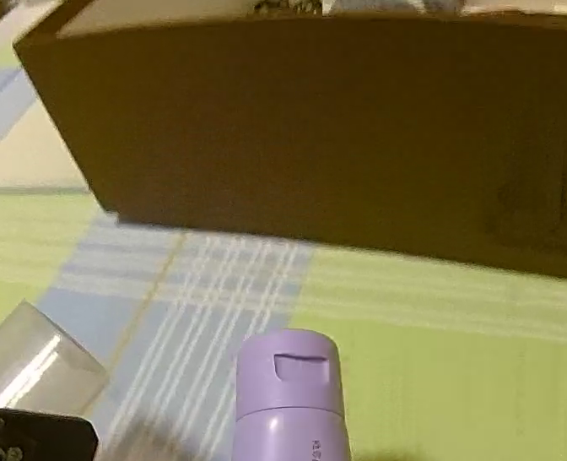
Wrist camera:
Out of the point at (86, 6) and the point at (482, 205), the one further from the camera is the point at (86, 6).
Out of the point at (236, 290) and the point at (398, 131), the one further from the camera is the point at (236, 290).
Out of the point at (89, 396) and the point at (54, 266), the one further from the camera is the point at (54, 266).
